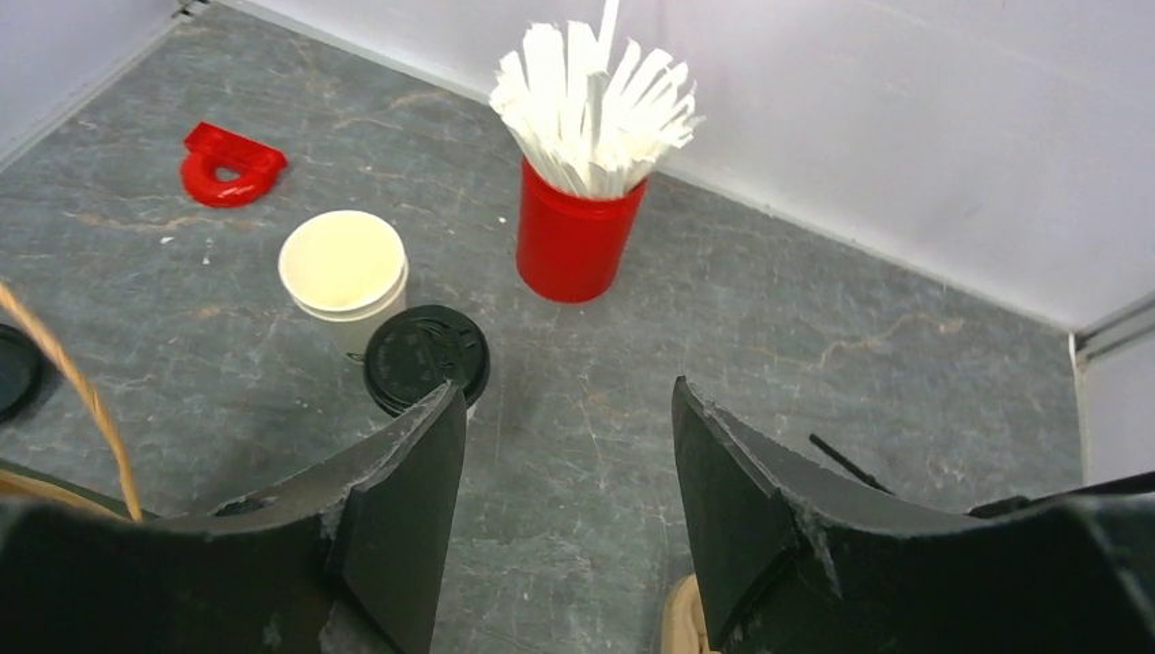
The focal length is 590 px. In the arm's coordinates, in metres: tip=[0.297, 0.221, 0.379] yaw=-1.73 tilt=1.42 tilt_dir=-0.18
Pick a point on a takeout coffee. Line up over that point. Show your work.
Takeout coffee: pixel (424, 356)
Spot straight below the gripper: (516, 584)
Gap right in the image ≈ -0.075 m
Gap up in the image ≈ 0.133 m
Image right, in the arm's axes = (cos(yaw), sin(yaw)) = (cos(-1.73), sin(-1.73)) = (-0.159, -0.987)
Image up, in the arm's axes = (-sin(yaw), cos(yaw)) = (0.987, -0.159)
Move = gap right · image right + gap up · image up = -0.075 · (-0.159, -0.987) + 0.133 · (0.987, -0.159) = (0.143, 0.053) m
Goal = tip + move = (0.297, 0.221) + (0.143, 0.053) = (0.440, 0.274) m
Length of the move = √(0.143² + 0.053²) = 0.153 m
Already lined up (within 0.02 m)? 0.153 ≥ 0.02, so no
